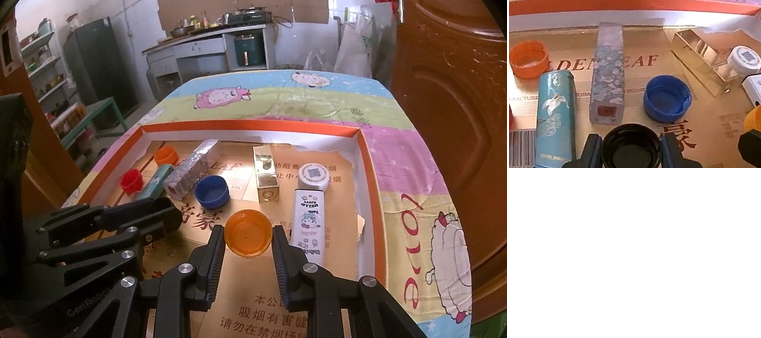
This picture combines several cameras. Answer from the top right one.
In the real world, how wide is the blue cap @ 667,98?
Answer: 3.0cm
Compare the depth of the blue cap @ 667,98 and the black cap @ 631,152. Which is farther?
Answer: the blue cap
